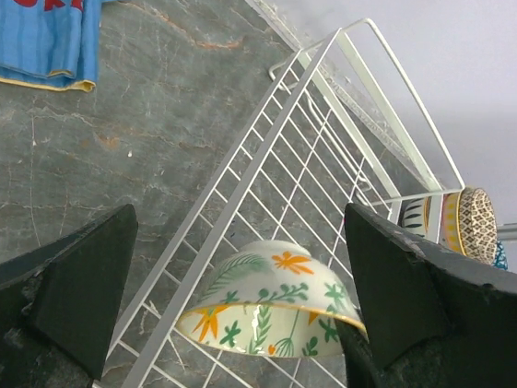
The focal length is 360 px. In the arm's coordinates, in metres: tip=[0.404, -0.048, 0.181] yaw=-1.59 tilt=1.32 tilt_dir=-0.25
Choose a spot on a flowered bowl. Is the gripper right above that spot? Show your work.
Flowered bowl: pixel (270, 300)
Going straight down, the gripper lands at: (91, 250)
Offset right in the image ≈ 0.042 m
Offset up in the image ≈ -0.035 m
Image right, in the arm's axes = (cos(yaw), sin(yaw)) = (cos(-1.59), sin(-1.59)) = (-0.019, -1.000)
Image up, in the arm's axes = (-sin(yaw), cos(yaw)) = (1.000, -0.019)
Move = offset right * image right + offset up * image up = 0.042 * (-0.019, -1.000) + (-0.035) * (1.000, -0.019) = (-0.036, -0.041) m
Goal = tip + move = (0.404, -0.048) + (-0.036, -0.041) = (0.368, -0.089) m
Distance to move = sqrt((-0.036)^2 + (-0.041)^2) = 0.055 m
Lined up (within 0.02 m)? 0.055 >= 0.02, so no
